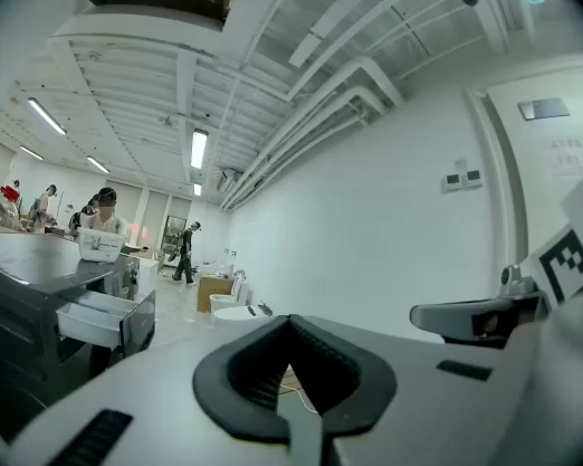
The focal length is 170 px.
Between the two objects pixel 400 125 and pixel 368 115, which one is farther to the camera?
pixel 368 115

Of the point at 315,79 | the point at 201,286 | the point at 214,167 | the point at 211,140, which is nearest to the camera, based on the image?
the point at 315,79

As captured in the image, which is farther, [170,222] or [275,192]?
[170,222]

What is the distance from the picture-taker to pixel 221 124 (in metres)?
1.789

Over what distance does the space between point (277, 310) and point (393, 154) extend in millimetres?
1941

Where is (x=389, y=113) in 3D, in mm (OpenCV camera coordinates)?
(822, -1006, 1138)

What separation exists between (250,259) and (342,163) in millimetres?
2297

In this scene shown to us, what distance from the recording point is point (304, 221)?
190.0 cm

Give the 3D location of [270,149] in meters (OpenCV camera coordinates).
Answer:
(-0.256, -1.057, 1.994)

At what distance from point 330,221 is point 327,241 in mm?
190

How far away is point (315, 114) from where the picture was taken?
1.419 m

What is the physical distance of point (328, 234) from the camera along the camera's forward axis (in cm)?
150.4

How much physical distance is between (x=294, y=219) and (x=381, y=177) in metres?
1.177

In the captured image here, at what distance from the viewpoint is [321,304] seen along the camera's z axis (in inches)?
53.75

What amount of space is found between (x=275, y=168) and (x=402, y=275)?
7.799ft

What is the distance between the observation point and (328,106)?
1248mm

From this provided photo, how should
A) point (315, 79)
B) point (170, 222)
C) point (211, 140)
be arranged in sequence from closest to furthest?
1. point (315, 79)
2. point (211, 140)
3. point (170, 222)

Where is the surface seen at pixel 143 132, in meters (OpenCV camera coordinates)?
(-2.648, -1.834, 2.174)

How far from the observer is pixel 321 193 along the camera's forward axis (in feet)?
5.720

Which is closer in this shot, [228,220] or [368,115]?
[368,115]

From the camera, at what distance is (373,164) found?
1.219 meters

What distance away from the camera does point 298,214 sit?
80.00 inches

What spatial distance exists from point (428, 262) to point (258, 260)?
2.395m
